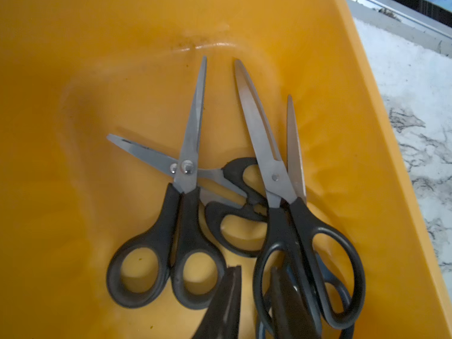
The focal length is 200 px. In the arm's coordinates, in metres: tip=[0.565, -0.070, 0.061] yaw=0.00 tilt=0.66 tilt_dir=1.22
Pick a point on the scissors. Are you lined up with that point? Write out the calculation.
Scissors: pixel (291, 235)
Going straight down, the gripper lands at: (240, 255)
Error right in the image ≈ 0.025 m
Error up in the image ≈ 0.015 m
Image right, in the arm's axes = (cos(yaw), sin(yaw)) = (cos(0.00), sin(0.00)) = (1.000, 0.000)
Image up, in the arm's axes = (-sin(yaw), cos(yaw)) = (0.000, 1.000)
Move = error right · image right + error up · image up = 0.025 · (1.000, 0.000) + 0.015 · (0.000, 1.000) = (0.025, 0.015) m
New position = tip + move = (0.565, -0.070) + (0.025, 0.015) = (0.590, -0.055) m
Length of the move = √(0.025² + 0.015²) = 0.029 m
Lined up (within 0.02 m)? 0.029 ≥ 0.02, so no
